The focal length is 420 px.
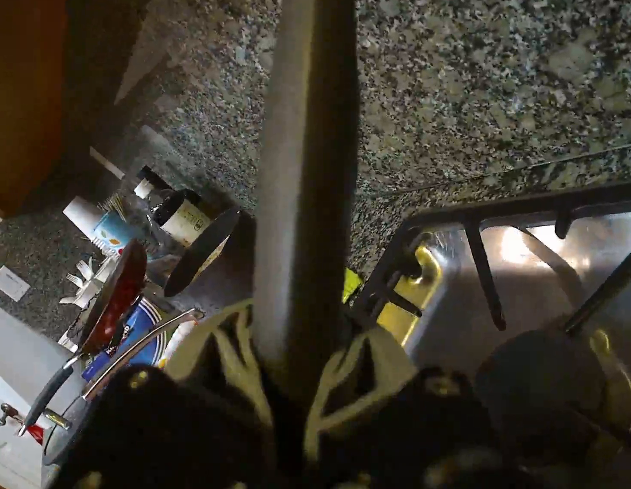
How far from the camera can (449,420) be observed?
71 mm

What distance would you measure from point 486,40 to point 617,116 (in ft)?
0.330

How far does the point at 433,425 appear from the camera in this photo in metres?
0.070

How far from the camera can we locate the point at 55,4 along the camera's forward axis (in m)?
0.475

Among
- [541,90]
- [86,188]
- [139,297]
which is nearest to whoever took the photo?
[541,90]

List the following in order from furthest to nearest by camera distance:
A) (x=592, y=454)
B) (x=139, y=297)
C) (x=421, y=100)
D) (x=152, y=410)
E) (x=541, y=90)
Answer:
1. (x=139, y=297)
2. (x=421, y=100)
3. (x=541, y=90)
4. (x=592, y=454)
5. (x=152, y=410)

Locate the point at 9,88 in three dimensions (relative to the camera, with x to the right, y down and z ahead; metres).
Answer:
(-0.479, -0.234, 0.566)

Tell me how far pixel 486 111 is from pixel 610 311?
174mm

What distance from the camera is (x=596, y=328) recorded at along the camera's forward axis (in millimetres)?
205

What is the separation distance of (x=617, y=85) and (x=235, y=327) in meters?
0.275

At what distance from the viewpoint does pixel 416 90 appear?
1.075ft

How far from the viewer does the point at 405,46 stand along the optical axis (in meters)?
0.297

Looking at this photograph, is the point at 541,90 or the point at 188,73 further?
the point at 188,73

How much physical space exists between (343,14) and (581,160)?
299 millimetres

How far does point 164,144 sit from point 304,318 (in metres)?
0.725

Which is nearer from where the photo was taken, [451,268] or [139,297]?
[451,268]

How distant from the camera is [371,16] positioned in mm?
287

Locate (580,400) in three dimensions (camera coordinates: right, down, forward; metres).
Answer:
(0.122, 0.073, 0.189)

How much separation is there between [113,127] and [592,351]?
0.865m

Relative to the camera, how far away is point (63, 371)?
0.672 metres

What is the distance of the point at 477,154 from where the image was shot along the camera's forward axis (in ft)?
1.165

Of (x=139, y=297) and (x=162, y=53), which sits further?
(x=139, y=297)

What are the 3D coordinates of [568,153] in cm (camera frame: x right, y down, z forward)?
(19.2, -6.5, 30.3)
